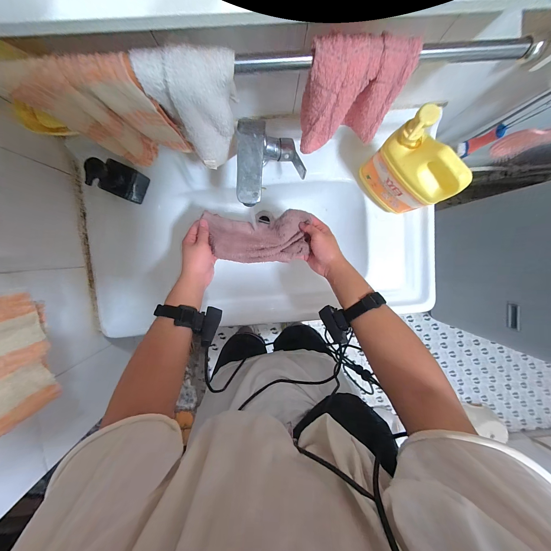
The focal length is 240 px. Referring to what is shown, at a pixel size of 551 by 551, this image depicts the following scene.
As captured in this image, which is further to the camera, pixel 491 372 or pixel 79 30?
pixel 491 372

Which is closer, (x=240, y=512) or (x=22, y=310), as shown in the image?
(x=240, y=512)

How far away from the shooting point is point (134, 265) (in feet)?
1.911

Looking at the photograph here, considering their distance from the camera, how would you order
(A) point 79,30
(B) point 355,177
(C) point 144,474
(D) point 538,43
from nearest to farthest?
(A) point 79,30
(C) point 144,474
(D) point 538,43
(B) point 355,177

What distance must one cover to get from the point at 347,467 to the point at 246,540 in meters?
0.123

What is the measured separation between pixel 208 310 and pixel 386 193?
438 millimetres

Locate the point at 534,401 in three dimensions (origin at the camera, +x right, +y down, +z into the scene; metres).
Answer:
(1.420, 0.692, 1.290)

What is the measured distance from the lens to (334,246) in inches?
17.72

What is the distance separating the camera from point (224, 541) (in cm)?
18.4

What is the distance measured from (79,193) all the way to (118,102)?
33.2 cm

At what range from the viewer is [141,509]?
20.9 cm

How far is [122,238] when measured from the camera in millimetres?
565

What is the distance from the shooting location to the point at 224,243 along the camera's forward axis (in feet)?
1.566

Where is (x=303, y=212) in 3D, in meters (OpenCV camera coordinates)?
(0.058, -0.129, 0.486)

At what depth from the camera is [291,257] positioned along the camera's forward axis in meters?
0.486

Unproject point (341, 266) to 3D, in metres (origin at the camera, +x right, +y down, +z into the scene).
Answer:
(0.123, -0.017, 0.438)

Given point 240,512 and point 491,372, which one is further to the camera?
point 491,372

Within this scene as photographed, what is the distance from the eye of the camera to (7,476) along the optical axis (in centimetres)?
34.6

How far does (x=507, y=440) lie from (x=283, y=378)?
1503mm

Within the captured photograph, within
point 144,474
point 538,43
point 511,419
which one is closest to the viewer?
point 144,474

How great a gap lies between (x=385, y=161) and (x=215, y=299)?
1.548 ft

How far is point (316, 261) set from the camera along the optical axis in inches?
18.69

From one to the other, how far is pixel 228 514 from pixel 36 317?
0.348 m
